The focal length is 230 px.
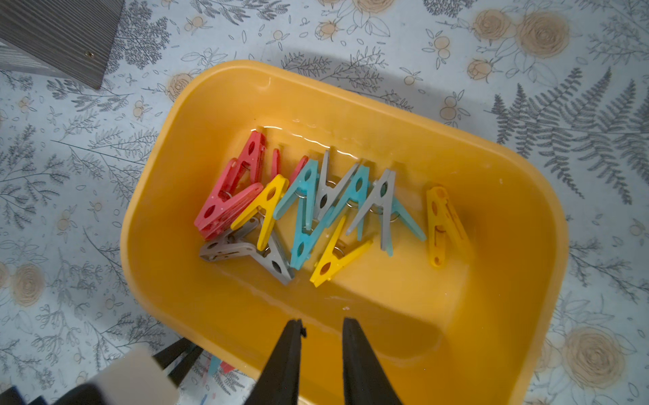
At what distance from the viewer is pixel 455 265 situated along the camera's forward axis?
0.180 meters

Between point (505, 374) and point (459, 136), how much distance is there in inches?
4.79

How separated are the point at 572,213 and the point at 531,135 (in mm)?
64

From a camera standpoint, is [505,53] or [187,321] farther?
[505,53]

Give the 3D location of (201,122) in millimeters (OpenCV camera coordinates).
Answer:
(-90, -56, 171)

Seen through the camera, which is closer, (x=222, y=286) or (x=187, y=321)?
(x=187, y=321)

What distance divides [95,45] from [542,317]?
418mm

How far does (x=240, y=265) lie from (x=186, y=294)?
1.81 inches

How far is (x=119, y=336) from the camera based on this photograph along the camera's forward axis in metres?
0.213

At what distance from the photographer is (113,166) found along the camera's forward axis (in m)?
0.232

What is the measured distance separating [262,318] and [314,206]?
0.089 metres

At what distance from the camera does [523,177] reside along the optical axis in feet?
0.406

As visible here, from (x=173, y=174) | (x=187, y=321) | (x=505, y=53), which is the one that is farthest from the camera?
(x=505, y=53)

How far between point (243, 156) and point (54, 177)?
0.218m

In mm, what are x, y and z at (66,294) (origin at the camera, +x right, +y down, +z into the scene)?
(-252, 85, 224)

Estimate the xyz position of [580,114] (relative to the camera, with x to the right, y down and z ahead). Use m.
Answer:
(0.208, -0.066, 0.182)

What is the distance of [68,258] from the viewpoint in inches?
8.98

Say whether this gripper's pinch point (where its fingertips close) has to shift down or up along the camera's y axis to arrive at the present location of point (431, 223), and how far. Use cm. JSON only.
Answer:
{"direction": "up", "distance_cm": 3.5}

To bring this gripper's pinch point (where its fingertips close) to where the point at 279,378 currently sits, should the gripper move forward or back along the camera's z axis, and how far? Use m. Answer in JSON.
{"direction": "back", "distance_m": 0.031}

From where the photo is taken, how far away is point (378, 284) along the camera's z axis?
18.6 cm

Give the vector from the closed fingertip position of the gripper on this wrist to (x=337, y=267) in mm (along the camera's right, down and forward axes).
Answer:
(13, -3, 83)

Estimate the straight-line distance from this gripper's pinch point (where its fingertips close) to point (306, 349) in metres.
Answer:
0.080

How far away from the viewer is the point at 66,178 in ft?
0.781

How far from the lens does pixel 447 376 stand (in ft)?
0.505

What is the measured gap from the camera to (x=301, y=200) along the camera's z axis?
0.622 feet

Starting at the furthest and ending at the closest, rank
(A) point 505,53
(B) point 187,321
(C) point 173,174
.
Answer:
1. (A) point 505,53
2. (C) point 173,174
3. (B) point 187,321

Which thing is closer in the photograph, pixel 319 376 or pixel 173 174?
pixel 319 376
